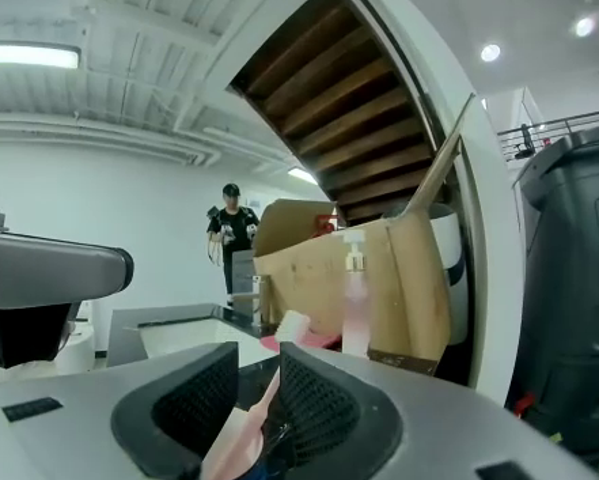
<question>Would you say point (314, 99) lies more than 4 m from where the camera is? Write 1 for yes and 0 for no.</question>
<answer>0</answer>
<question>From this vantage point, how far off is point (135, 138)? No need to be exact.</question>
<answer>1.7 m</answer>
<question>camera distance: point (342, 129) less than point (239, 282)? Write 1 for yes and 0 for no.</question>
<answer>0</answer>
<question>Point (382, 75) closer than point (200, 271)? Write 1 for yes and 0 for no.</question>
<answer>1</answer>
